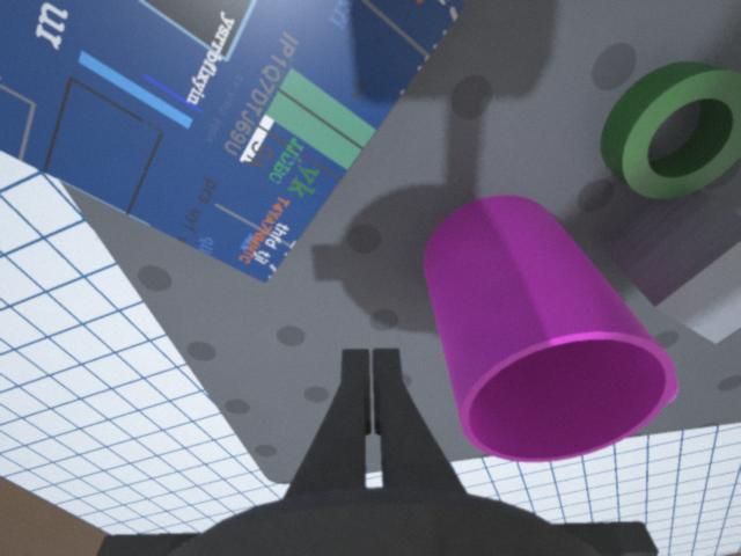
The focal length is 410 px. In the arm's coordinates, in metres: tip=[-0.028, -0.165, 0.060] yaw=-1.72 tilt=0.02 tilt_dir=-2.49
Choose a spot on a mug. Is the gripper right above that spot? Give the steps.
Mug: pixel (523, 307)
Spot straight below the gripper: (364, 214)
Gap right in the picture ≈ 0.052 m
Gap up in the picture ≈ 0.005 m (measured parallel to the ground, though from here the point appears below the landing spot)
Picture right, in the arm's axes = (cos(yaw), sin(yaw)) = (cos(-1.72), sin(-1.72)) = (-0.149, -0.989)
Picture up, in the arm's axes = (-sin(yaw), cos(yaw)) = (0.989, -0.149)
Move = gap right × picture right + gap up × picture up = 0.052 × (-0.149, -0.989) + 0.005 × (0.989, -0.149) = (-0.003, -0.052) m
Goal = tip + move = (-0.028, -0.165) + (-0.003, -0.052) = (-0.031, -0.217) m
Length of the move = √((-0.003)² + (-0.052)²) = 0.052 m
Lined up (within 0.02 m)? 0.052 ≥ 0.02, so no
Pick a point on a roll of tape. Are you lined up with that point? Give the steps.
Roll of tape: pixel (701, 146)
Spot straight below the gripper: (364, 214)
Gap right in the picture ≈ 0.146 m
Gap up in the picture ≈ 0.034 m
Picture right, in the arm's axes = (cos(yaw), sin(yaw)) = (cos(-1.72), sin(-1.72)) = (-0.149, -0.989)
Picture up, in the arm's axes = (-sin(yaw), cos(yaw)) = (0.989, -0.149)
Move = gap right × picture right + gap up × picture up = 0.146 × (-0.149, -0.989) + 0.034 × (0.989, -0.149) = (0.012, -0.149) m
Goal = tip + move = (-0.028, -0.165) + (0.012, -0.149) = (-0.016, -0.314) m
Length of the move = √(0.012² + (-0.149)²) = 0.149 m
Lined up (within 0.02 m)? 0.149 ≥ 0.02, so no
